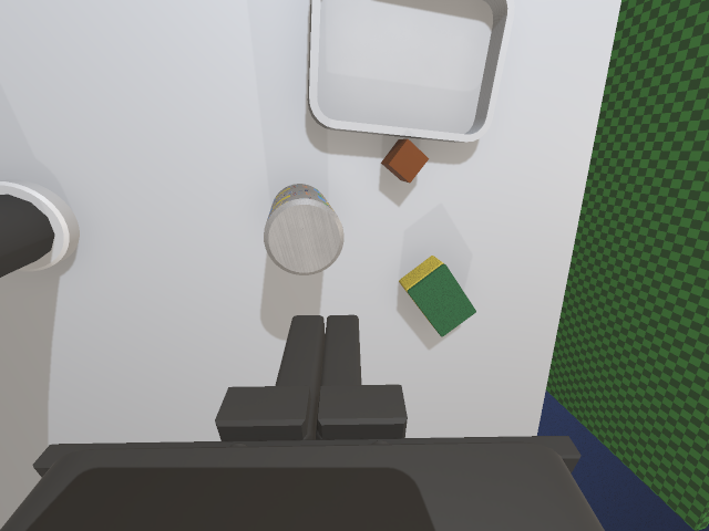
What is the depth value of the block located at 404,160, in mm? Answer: The distance between the lens and the block located at 404,160 is 340 mm.
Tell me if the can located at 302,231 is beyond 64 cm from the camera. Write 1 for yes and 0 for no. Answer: 0
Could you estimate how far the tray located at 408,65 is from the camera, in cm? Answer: From where the picture was taken, the tray located at 408,65 is about 33.6 cm away.
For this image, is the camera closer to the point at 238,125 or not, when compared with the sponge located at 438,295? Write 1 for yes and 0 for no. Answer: 1
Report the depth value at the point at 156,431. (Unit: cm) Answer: Seen from the camera, the point at 156,431 lies at a depth of 43.7 cm.
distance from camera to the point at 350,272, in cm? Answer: The camera sees the point at 350,272 at a depth of 40.9 cm.
